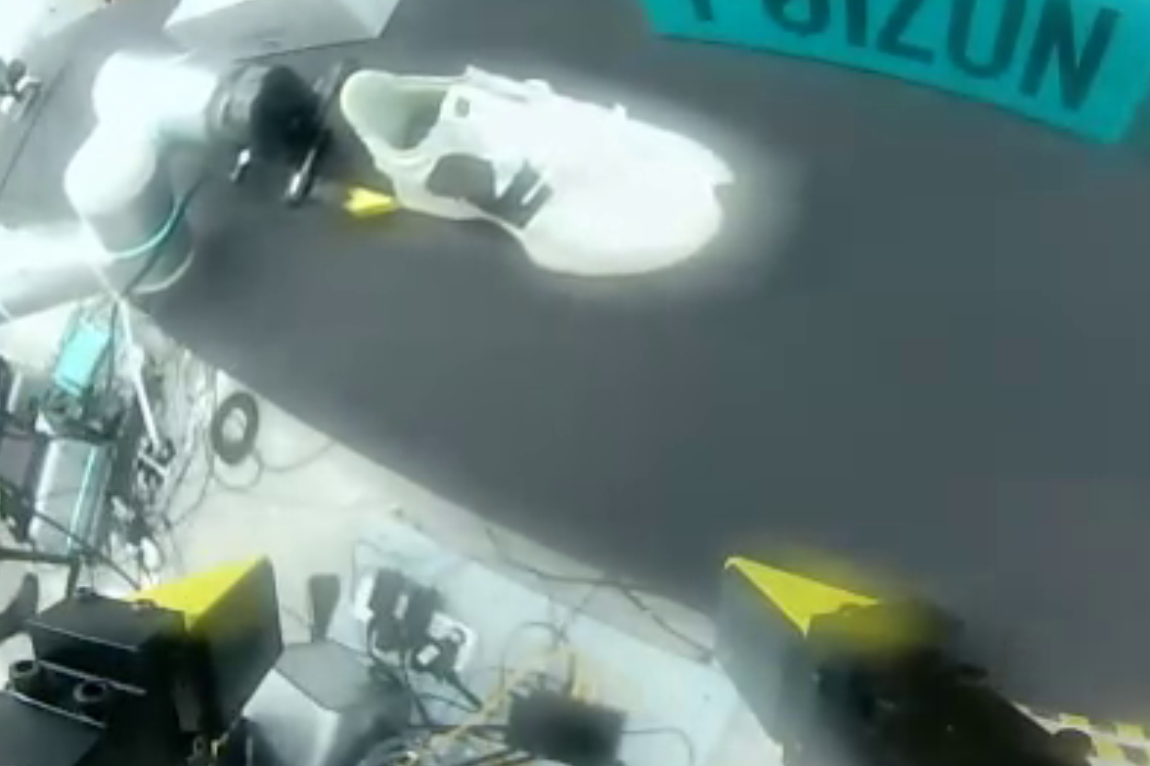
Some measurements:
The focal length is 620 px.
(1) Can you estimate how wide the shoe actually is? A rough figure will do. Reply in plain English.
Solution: Best guess: 10 centimeters.
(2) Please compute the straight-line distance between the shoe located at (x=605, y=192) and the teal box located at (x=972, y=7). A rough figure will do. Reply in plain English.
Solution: They're about 28 centimeters apart.
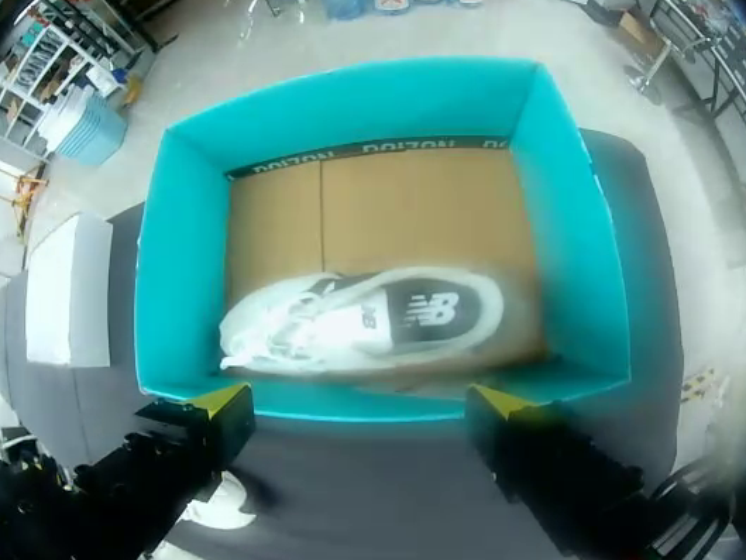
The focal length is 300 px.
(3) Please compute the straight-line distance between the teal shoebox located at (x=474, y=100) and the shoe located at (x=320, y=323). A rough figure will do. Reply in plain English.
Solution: They're about 27 centimeters apart.
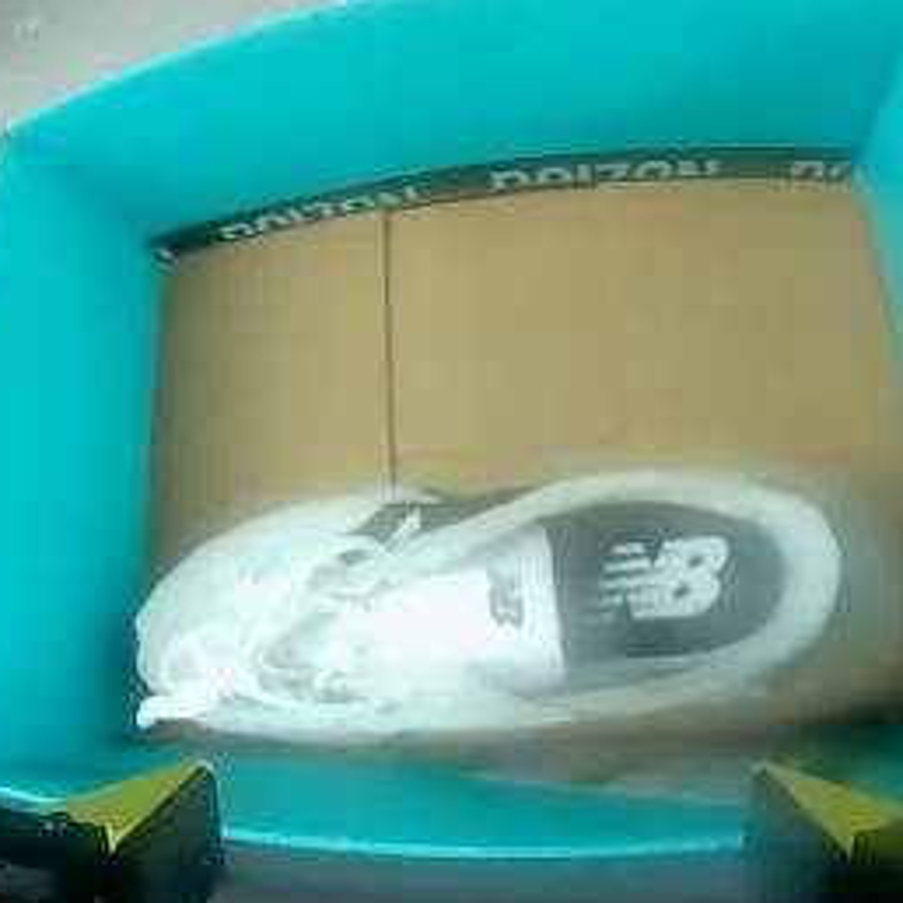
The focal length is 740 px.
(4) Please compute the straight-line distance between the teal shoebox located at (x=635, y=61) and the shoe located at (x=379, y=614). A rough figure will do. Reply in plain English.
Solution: They're about 24 centimeters apart.
